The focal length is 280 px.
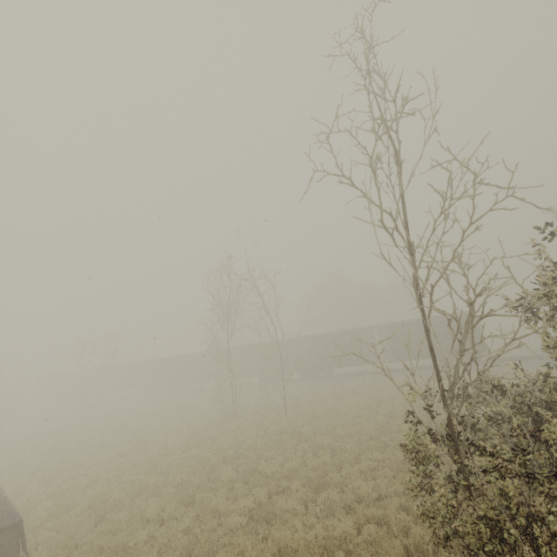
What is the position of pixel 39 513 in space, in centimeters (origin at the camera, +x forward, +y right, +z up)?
(1035, -888, -875)

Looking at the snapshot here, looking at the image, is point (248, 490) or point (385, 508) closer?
point (385, 508)

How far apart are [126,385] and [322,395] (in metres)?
31.1

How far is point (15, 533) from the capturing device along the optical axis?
26.8 feet

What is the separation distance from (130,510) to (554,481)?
12.5 m

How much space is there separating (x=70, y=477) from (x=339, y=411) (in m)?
15.6

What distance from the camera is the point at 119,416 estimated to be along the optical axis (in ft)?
93.8

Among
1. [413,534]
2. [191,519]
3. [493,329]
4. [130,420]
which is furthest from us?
[493,329]

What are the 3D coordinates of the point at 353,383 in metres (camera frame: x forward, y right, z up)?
(27.36, 7.40, -10.30)

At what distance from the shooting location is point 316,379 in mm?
31328

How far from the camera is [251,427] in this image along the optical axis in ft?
57.5

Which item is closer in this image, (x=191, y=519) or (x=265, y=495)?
(x=191, y=519)

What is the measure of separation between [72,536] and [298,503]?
7.60m

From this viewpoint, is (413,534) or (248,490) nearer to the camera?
(413,534)

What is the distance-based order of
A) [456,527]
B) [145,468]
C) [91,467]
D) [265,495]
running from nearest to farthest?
[456,527]
[265,495]
[145,468]
[91,467]

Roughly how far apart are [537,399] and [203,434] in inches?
681

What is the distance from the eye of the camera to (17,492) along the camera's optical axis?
13305 mm

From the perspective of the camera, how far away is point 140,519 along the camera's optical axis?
912cm

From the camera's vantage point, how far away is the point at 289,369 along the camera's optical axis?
107ft

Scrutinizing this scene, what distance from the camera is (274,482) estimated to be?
1060 cm
